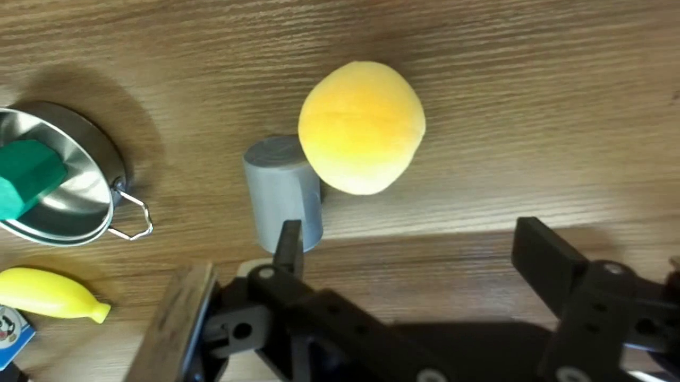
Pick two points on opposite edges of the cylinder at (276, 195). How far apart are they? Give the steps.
True size: about 4.1 cm
Endpoints: (251, 201), (321, 187)
Apparent size = sqrt((321 - 251)^2 + (201 - 187)^2) = 71 px
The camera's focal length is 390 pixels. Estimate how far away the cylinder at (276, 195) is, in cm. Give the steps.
Distance = focal length * true size / apparent size = 390 * 4.1 / 71 = 22.5 cm
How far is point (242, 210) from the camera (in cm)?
26.8
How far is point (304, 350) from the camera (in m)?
0.10
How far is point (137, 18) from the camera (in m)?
0.21
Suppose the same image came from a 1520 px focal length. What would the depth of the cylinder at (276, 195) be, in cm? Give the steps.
Distance = focal length * true size / apparent size = 1520 * 4.1 / 71 = 87.8 cm
